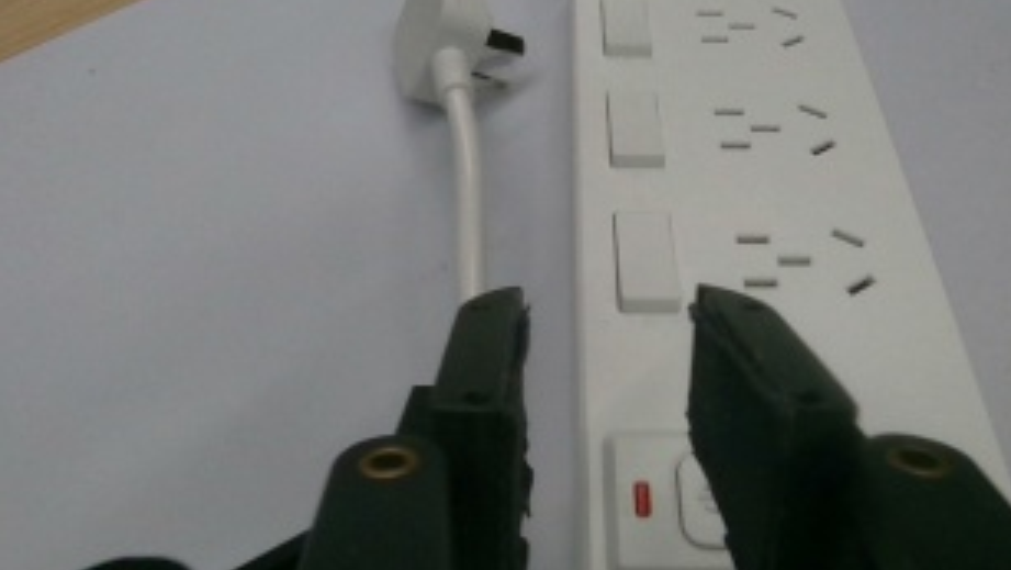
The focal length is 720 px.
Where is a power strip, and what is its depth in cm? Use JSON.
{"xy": [745, 196], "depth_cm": 18.1}
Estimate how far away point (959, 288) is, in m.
0.195
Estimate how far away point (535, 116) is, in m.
0.231
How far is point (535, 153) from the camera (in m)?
0.223
